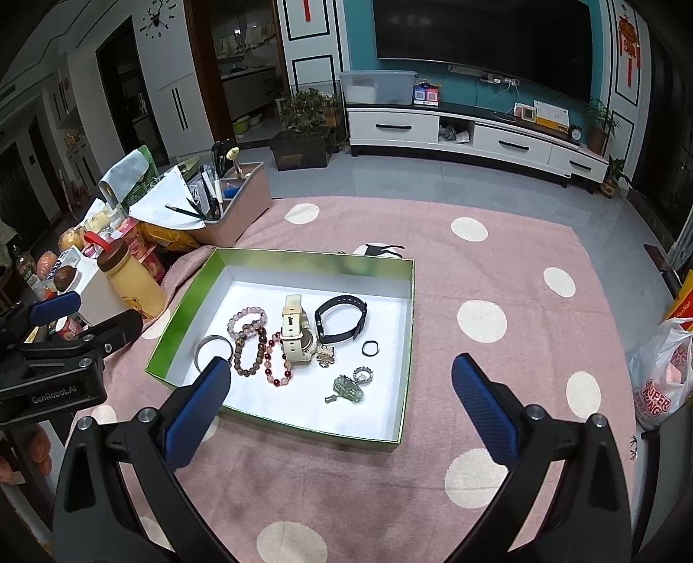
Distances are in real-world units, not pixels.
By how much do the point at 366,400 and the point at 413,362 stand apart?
0.072 m

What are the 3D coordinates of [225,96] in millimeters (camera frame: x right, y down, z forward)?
(-1209, -1901, 2053)

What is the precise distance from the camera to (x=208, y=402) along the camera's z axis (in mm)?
85

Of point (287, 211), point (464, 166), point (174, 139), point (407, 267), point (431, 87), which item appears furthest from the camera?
point (174, 139)

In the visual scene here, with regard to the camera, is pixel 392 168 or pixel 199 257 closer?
pixel 199 257

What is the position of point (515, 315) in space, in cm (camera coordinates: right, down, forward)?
(24.5, 4.8, 32.0)

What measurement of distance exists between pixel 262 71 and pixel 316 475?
4068mm

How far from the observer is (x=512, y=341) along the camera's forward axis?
0.295 meters

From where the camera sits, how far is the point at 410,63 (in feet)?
4.541

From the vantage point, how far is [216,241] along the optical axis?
465mm

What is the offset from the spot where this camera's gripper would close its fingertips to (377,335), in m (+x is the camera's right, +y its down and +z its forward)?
(0.042, 0.031, 0.198)

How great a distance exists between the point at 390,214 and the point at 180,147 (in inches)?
115.46

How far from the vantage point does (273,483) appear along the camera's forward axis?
8.40 inches

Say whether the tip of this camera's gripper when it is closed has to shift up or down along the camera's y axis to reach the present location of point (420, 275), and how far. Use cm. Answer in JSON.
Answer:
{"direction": "up", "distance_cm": 4.6}

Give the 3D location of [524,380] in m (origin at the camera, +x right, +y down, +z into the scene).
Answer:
(0.224, 0.122, 0.257)

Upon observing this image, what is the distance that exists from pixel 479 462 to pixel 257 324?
319mm

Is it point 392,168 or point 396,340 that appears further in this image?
point 392,168

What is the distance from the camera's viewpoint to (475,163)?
158.1 centimetres

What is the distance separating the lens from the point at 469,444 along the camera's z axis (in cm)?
22.2

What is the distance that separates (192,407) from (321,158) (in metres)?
1.805

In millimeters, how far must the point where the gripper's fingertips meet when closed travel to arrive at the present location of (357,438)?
101

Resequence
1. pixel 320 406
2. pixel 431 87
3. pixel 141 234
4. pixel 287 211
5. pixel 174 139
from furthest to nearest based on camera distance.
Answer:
pixel 174 139 > pixel 431 87 > pixel 287 211 > pixel 141 234 > pixel 320 406

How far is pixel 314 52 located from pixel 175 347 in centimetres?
212.5

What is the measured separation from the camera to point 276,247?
465 mm

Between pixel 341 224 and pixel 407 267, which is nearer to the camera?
pixel 407 267

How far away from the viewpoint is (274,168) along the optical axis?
5.935 ft

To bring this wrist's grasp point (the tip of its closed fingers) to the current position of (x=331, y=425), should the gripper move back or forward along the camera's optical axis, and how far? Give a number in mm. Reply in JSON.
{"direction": "forward", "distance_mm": 127}
